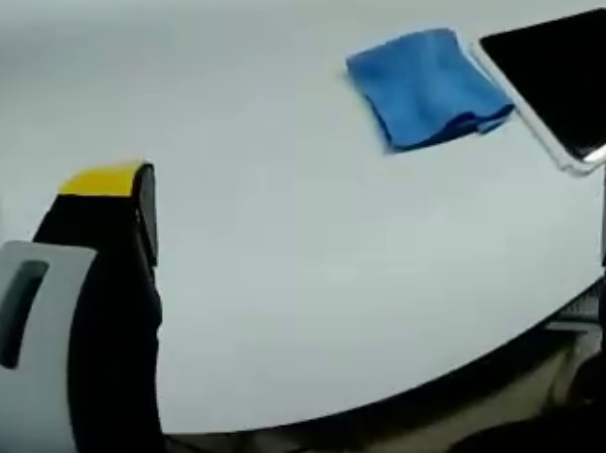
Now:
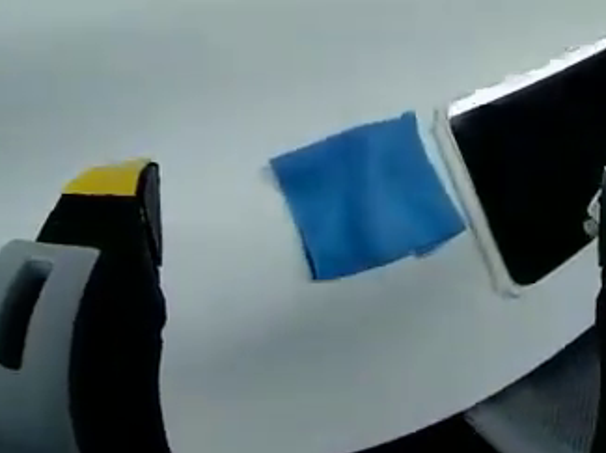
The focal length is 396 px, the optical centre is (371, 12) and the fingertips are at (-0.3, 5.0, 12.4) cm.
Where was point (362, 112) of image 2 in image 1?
[414, 35]
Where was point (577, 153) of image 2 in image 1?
[601, 71]
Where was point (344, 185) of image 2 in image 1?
[408, 71]
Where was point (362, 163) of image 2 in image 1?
[420, 56]
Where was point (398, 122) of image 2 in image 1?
[441, 32]
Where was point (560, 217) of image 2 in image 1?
[599, 111]
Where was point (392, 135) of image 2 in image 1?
[439, 40]
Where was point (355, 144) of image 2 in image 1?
[411, 43]
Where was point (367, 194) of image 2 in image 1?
[428, 80]
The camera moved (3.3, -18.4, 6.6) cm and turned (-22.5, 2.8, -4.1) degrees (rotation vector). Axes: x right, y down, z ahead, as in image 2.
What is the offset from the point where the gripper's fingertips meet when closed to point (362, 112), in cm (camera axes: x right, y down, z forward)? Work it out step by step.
Match in image 1: (414, 35)
Lens distortion: small
Corrected for the turn = (414, 35) rotated by (22.5, -2.8, 4.1) degrees = (400, -123)
Parallax in y = -123 - 112 = -235 px
Pixels from centre = -123 - 12 = -135 px
Depth = (focal length · move down - pixels from centre · move ahead) / parallax = (396 · (-18.4) - (-135) · 6.6) / (-235) = (-7286.4 - (-891)) / (-235) = -6395.4 / (-235) = 27.2 cm
Right of the camera = (x - centre x) · depth / focal length = (362 - 371) · 27.2 / 396 = -0.6 cm
Down from the camera = (y - centre y) · depth / focal length = (112 - 12) · 27.2 / 396 = 6.9 cm
Offset = (right, down, depth) - fingertips = (-0.6, 6.9, 27.2) - (-0.3, 5.0, 12.4) = (-0.3, 1.9, 14.8) cm
Would the fingertips close on that exact spot? no
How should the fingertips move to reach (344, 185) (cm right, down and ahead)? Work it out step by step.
Match in image 1: (408, 71)
Lens distortion: significant, but it mostly cancels in the depth
Corrected for the turn = (408, 71) rotated by (22.5, -2.8, 4.1) degrees = (390, -85)
Parallax in y = -85 - 185 = -270 px
Pixels from centre = -85 - 12 = -97 px
Depth = (focal length · move down - pixels from centre · move ahead) / parallax = (396 · (-18.4) - (-97) · 6.6) / (-270) = (-7286.4 - (-640.2)) / (-270) = -6646.2 / (-270) = 24.6 cm
Right of the camera ≈ -1.8 cm
Down from the camera ≈ 11.5 cm
Offset = (right, down, depth) - fingertips = (-1.8, 11.5, 24.6) - (-0.3, 5.0, 12.4) = (-1.5, 6.5, 12.2) cm
Would the fingertips close on that exact spot? no
